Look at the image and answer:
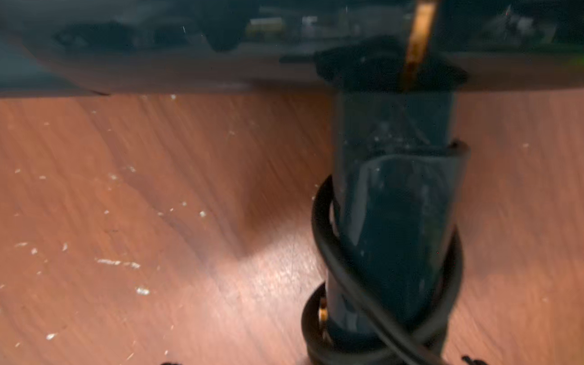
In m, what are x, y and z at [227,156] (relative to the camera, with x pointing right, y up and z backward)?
(-0.022, 0.008, -0.110)

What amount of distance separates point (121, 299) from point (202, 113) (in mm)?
83

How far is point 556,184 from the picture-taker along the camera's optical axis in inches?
3.82

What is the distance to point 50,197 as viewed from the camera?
125 millimetres

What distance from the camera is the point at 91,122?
0.115 metres

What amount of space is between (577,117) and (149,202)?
15.1 centimetres

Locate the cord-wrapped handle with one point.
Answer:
[392, 232]

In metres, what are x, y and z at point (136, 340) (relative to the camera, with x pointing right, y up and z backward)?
(-0.067, -0.065, -0.136)

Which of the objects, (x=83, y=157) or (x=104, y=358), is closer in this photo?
(x=83, y=157)

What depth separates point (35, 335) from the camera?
5.62 inches

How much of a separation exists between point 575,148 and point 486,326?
0.230ft

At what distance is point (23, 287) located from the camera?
0.137m

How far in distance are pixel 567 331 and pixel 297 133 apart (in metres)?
0.132

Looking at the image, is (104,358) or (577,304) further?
(104,358)

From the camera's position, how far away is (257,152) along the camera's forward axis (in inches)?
4.25

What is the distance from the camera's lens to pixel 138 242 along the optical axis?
124 millimetres

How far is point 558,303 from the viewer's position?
106 mm
